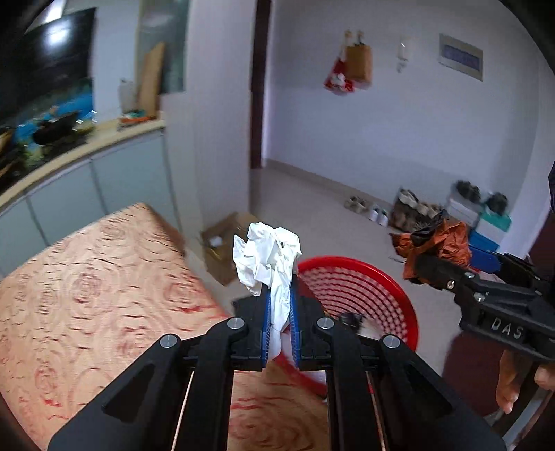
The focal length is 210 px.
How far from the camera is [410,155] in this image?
1.402 meters

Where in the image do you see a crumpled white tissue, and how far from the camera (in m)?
[267,257], 0.119 m

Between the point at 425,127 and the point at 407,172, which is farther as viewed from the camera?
the point at 407,172

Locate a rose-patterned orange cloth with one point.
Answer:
(87, 278)

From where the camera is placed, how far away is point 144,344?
0.174 metres

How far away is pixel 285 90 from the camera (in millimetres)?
1798

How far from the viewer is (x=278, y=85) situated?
5.952 feet

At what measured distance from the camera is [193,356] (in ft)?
0.205

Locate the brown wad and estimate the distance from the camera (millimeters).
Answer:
(441, 243), 111 millimeters

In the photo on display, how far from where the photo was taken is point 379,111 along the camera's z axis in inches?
54.89

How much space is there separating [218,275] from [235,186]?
453 millimetres

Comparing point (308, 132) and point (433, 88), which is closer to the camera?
point (433, 88)

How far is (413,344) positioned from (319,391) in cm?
13.5

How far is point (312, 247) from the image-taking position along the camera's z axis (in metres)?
1.336

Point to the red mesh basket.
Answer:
(361,288)

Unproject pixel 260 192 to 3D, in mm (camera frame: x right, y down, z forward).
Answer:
(-147, -339, 1875)

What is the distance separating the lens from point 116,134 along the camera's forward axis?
0.654m

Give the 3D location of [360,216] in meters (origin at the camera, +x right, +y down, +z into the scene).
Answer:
(0.687, -0.118, 1.665)

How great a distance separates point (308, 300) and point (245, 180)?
3.393ft

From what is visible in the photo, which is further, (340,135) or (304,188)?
(304,188)

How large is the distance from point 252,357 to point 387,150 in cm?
185.7
